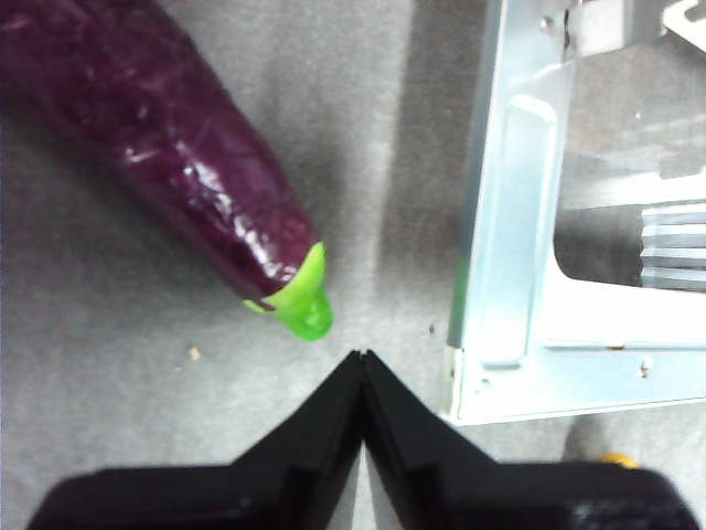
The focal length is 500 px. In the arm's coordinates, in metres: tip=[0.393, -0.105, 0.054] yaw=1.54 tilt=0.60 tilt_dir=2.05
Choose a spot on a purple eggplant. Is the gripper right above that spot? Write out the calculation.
Purple eggplant: pixel (111, 72)
Where the gripper would land: (295, 350)
Offset right in the image ~ -0.053 m
Offset up in the image ~ 0.068 m
Image right, in the arm's axes = (cos(yaw), sin(yaw)) = (cos(1.54), sin(1.54)) = (0.031, 1.000)
Image up, in the arm's axes = (-sin(yaw), cos(yaw)) = (-1.000, 0.031)
Move = offset right * image right + offset up * image up = -0.053 * (0.031, 1.000) + 0.068 * (-1.000, 0.031) = (-0.070, -0.051) m
Target = tip + move = (0.393, -0.105) + (-0.070, -0.051) = (0.323, -0.156) m
Length of the move = sqrt((-0.070)**2 + (-0.051)**2) = 0.087 m
Lined up (within 0.02 m)? 0.087 >= 0.02, so no
